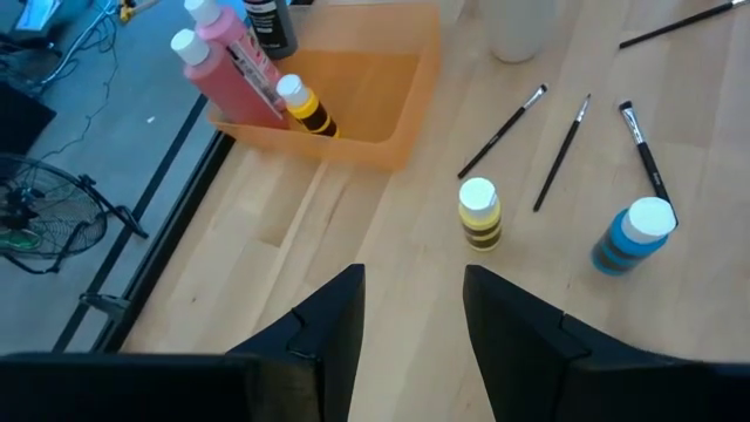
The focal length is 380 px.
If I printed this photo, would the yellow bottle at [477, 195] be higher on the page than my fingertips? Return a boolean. true
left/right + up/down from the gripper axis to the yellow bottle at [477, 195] right: 6.3 cm, then down: 2.8 cm
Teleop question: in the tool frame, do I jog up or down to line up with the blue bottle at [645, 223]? down
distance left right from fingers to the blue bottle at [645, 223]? right: 16.1 cm
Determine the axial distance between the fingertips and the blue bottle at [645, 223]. 13.0 cm
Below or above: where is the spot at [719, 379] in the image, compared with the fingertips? below
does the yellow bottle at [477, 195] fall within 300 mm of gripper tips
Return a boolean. true
